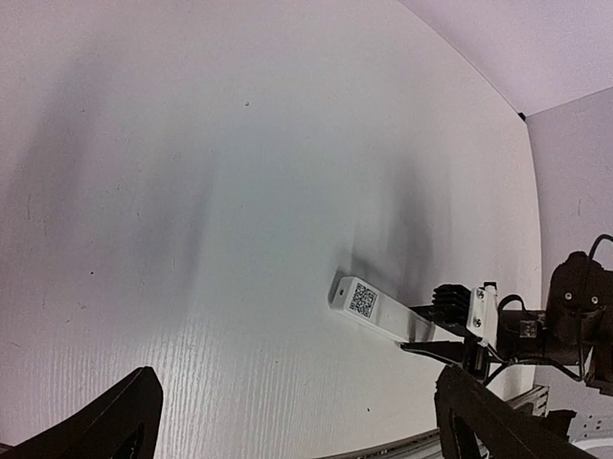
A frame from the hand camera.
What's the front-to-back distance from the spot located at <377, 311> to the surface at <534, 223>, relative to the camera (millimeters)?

340

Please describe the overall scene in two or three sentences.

A pale, largely empty surface fills most of the view, with soft shadows falling across it. Towards the lower right, a dark robotic arm with visible cables has its gripper at a small, white, elongated object bearing a square printed code. Two dark finger-like shapes protrude into the view from the bottom edge.

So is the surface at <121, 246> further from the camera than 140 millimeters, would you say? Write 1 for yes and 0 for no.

1

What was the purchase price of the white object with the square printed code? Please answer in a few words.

The photo cannot tell.

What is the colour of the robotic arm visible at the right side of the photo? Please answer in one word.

Black

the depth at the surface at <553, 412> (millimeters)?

422

